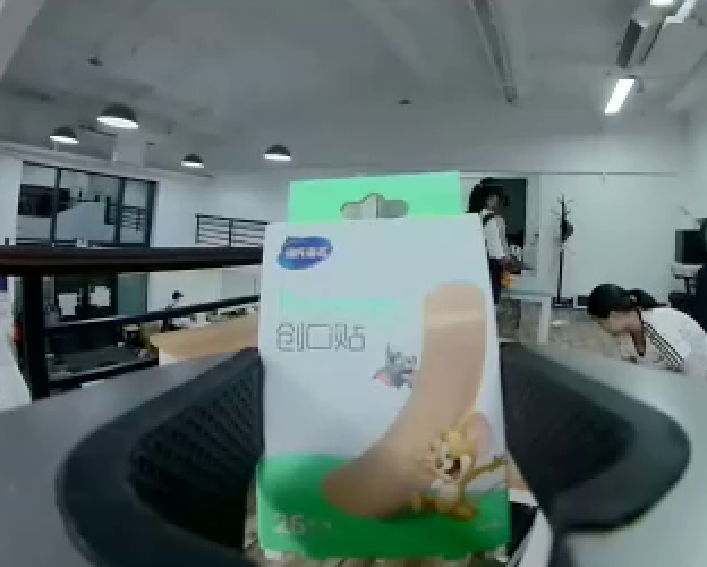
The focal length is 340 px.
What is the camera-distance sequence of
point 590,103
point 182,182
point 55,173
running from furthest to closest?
point 182,182 → point 55,173 → point 590,103

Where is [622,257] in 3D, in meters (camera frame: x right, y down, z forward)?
(4.228, -0.182, 4.593)

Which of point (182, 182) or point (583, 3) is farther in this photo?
point (182, 182)

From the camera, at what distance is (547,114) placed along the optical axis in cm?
472.8

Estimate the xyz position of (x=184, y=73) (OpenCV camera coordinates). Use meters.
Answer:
(-2.861, -3.257, 4.567)

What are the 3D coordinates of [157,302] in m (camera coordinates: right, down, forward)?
(-5.211, 0.714, 8.755)

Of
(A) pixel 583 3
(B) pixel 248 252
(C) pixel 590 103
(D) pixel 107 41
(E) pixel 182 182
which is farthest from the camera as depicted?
(E) pixel 182 182

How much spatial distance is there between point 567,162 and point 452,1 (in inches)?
134.48

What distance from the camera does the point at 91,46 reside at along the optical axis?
347.8 cm

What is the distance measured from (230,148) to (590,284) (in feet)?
26.38

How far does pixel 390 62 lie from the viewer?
4.18 meters

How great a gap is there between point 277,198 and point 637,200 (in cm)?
680.5

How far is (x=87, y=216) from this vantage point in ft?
19.40

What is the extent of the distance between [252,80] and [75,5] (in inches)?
114.41

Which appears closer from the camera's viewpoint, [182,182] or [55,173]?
[55,173]

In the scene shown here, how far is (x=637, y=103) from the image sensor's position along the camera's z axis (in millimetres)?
3832

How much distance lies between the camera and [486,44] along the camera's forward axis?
316.7 centimetres

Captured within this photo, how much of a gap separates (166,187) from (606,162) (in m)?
8.64

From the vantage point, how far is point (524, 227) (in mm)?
5293

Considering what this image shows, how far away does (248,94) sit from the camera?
213.38 inches

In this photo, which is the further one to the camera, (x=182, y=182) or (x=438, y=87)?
(x=182, y=182)

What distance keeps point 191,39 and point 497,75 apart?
173.19 inches

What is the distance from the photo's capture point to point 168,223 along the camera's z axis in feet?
23.47
